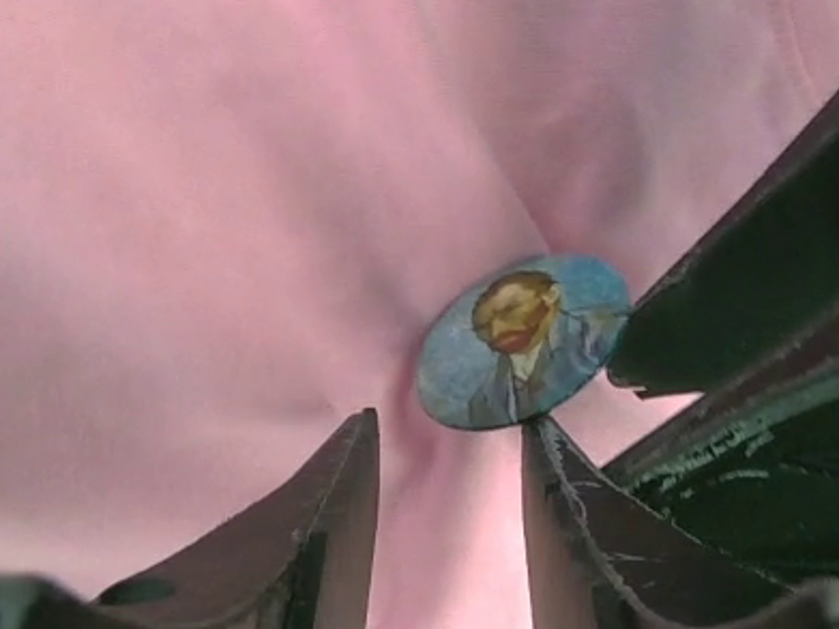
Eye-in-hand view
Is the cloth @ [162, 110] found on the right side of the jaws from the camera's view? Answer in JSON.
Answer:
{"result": false}
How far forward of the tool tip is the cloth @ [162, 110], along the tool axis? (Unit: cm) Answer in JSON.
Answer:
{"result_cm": 4.1}
